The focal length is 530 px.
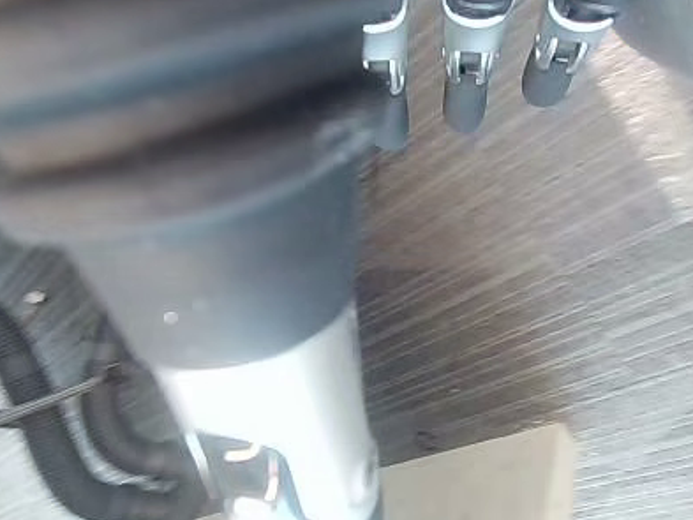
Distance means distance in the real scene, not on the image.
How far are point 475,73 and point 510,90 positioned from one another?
0.45 metres

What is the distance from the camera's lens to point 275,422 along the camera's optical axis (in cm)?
7.2

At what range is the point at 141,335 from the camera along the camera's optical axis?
2.66 inches

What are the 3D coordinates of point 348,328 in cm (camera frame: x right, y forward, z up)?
(0.0, 7.6, -1.0)

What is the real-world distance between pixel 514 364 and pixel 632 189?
30.8cm

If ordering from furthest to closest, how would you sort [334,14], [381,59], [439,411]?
[439,411] > [381,59] > [334,14]

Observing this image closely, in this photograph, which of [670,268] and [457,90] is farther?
[670,268]

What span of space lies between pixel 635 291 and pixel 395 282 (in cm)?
32.9

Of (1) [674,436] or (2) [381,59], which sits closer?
(2) [381,59]

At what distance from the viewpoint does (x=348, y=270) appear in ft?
0.24

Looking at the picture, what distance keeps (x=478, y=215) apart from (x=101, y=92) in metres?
0.66

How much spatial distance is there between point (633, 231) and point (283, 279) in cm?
63.9

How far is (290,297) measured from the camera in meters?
0.07

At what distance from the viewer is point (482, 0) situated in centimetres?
14.0

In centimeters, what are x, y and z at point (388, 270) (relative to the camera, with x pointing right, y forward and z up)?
(6.3, 78.5, -1.6)

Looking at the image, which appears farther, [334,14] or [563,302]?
[563,302]

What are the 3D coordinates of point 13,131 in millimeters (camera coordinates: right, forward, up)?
(-33, 57, 13)

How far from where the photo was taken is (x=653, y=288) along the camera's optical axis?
24.31 inches

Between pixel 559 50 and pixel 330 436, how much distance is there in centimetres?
13.7

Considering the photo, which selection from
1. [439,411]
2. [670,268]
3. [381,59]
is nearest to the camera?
[381,59]

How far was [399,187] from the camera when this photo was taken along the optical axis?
716 mm

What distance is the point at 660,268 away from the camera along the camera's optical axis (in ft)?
1.98

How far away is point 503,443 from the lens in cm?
83.4
